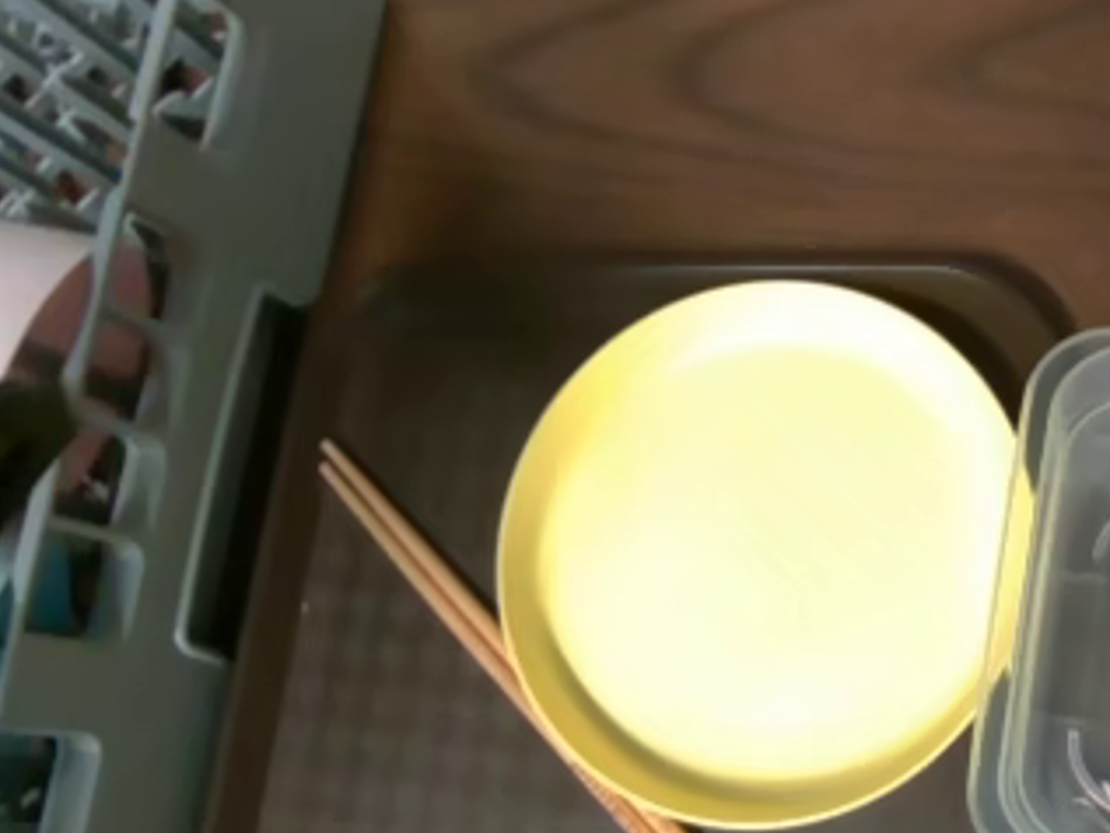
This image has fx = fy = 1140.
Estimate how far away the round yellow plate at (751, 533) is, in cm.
39.3
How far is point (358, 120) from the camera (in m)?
0.499
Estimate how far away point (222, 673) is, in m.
0.453
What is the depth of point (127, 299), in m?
0.405
